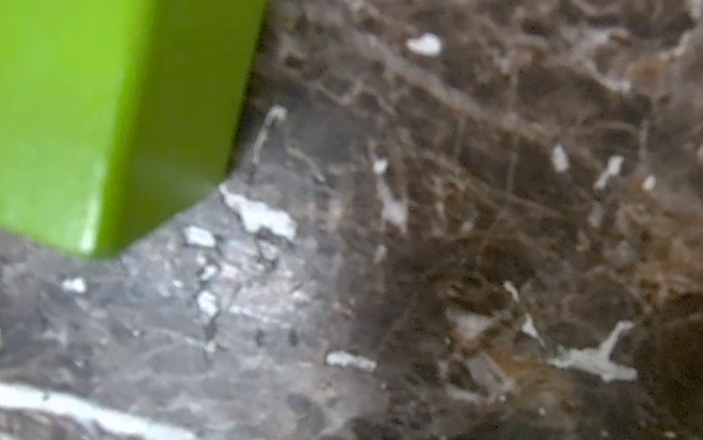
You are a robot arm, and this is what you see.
[INFO] the tabletop located at 528,132 camera depth: 78mm
[INFO] distance between the surface at 645,282 and the tabletop located at 528,132: 29mm
[INFO] sensor-to-surface at 464,137 distance: 80mm
[INFO] the surface at 230,425 camera depth: 102mm
[INFO] the surface at 61,277 distance from viewpoint: 99mm
